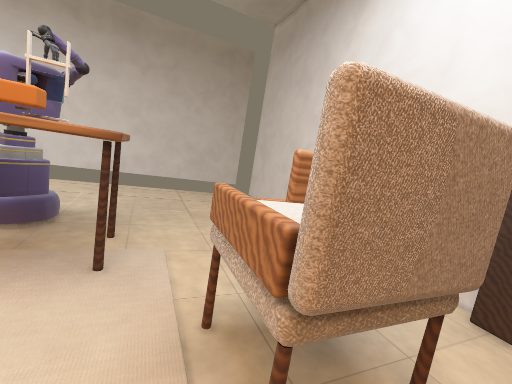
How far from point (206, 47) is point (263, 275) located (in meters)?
6.10

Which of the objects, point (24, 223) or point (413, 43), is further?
point (413, 43)

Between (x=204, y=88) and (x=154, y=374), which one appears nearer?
(x=154, y=374)

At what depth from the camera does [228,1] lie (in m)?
4.06

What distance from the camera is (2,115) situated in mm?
1043

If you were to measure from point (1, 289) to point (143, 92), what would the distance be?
495.5cm

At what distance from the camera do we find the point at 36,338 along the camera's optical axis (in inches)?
34.12

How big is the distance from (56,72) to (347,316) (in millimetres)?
2464

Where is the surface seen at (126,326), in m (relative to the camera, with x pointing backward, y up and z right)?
(-0.988, -0.538, -0.518)

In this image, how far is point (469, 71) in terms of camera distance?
1720mm

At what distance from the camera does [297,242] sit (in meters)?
0.47

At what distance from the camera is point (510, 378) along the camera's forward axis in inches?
42.20

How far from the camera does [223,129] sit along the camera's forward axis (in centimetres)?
599.0

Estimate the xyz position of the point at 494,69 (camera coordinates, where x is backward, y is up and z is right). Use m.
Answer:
(-1.595, 0.791, 1.540)

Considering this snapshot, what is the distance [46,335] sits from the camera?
88.6cm

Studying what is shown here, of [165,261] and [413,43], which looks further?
[413,43]

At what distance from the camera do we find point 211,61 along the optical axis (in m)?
5.59

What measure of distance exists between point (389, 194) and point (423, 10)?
8.135ft

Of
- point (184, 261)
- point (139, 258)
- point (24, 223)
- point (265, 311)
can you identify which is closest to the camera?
point (265, 311)

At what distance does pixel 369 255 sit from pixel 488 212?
404 millimetres

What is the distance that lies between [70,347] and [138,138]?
16.764ft

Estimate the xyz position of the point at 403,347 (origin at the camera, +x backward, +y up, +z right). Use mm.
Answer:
(-1160, -730, 693)

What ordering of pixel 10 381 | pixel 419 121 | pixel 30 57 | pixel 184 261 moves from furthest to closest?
pixel 184 261, pixel 30 57, pixel 10 381, pixel 419 121
